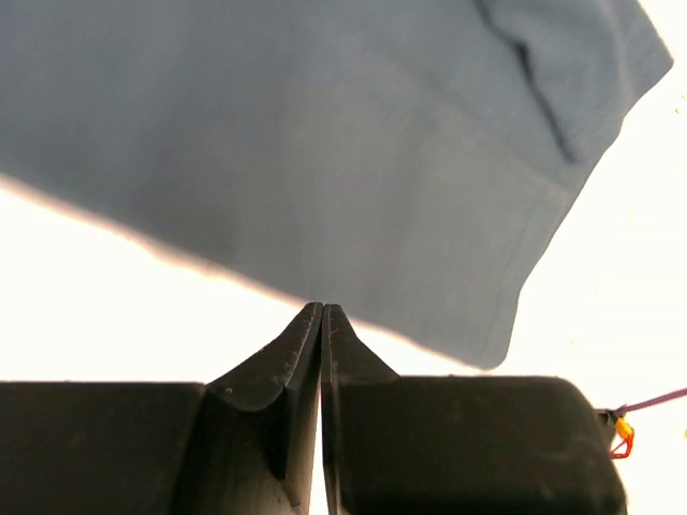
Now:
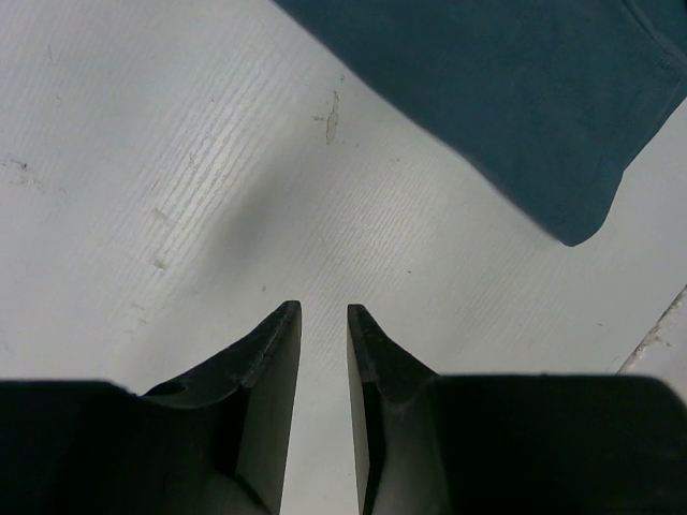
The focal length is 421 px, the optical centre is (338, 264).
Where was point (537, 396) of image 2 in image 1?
on the gripper
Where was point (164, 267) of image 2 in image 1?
hidden
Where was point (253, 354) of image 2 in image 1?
on the gripper
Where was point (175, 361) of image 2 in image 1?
out of view
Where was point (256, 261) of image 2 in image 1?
hidden
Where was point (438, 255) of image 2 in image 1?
hidden
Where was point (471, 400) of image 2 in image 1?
on the gripper
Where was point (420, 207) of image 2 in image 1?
hidden
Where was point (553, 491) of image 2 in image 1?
on the gripper
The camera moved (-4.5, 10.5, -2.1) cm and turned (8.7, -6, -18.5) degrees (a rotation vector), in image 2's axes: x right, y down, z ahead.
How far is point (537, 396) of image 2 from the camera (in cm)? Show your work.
In image 1: it moves with the camera, so can't triangulate
Depth by eye ~ 3.4 cm
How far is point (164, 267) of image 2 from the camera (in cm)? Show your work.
In image 1: hidden, so can't triangulate
Depth by eye ~ 24.8 cm
